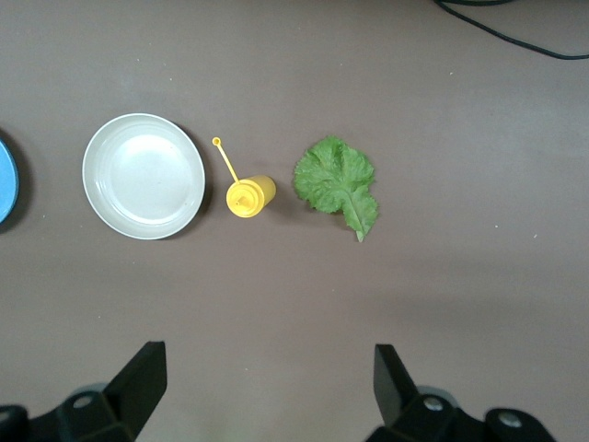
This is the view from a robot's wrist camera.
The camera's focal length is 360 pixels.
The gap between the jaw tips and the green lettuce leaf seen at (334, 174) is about 0.42 meters.
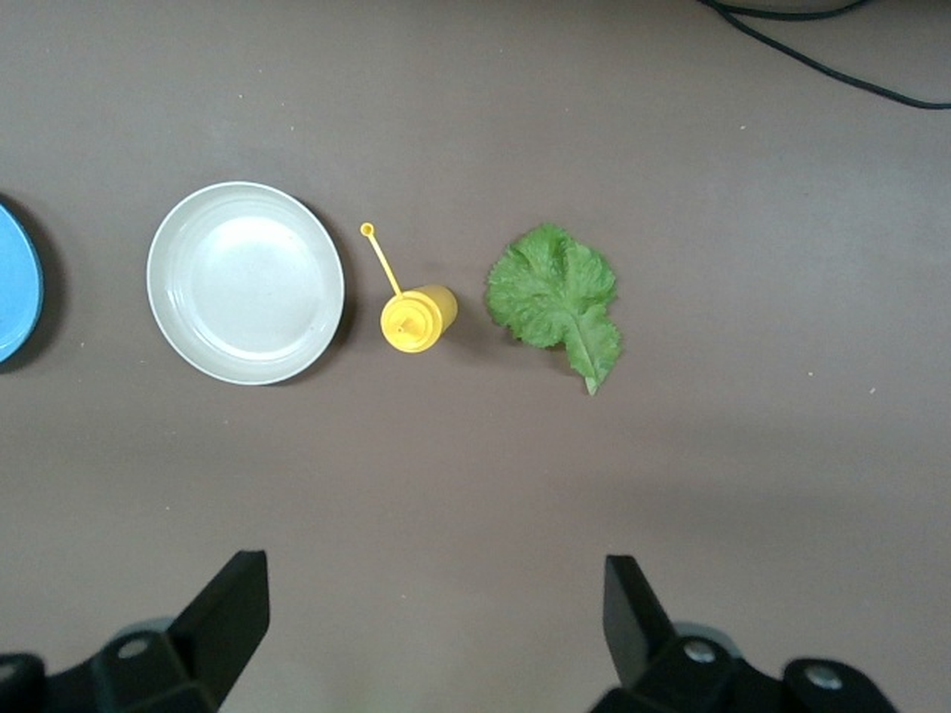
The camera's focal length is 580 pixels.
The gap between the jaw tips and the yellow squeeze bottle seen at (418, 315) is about 0.29 meters.
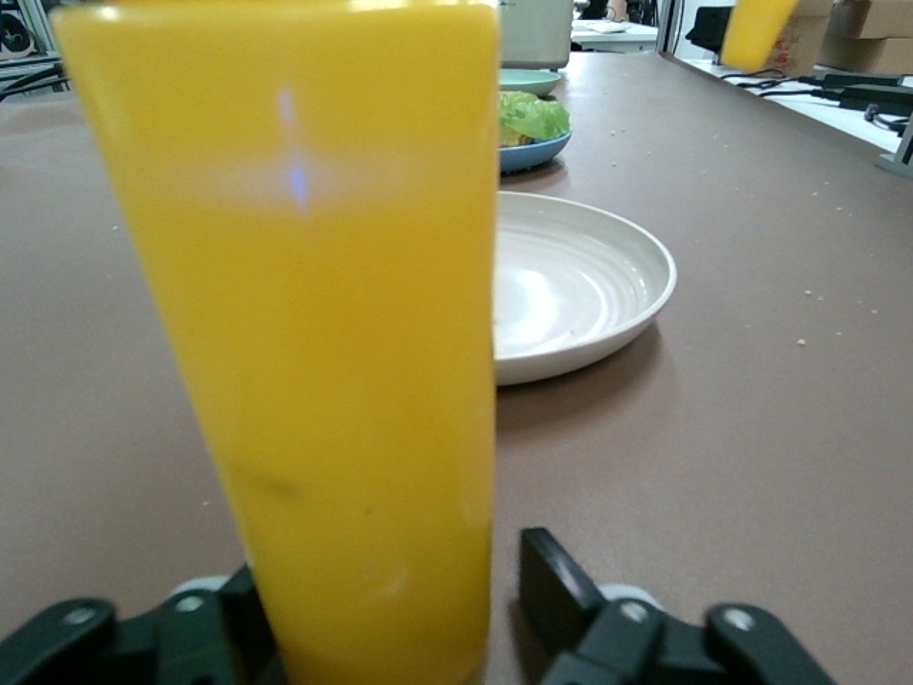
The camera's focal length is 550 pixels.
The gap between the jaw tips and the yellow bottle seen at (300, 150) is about 0.14 meters.
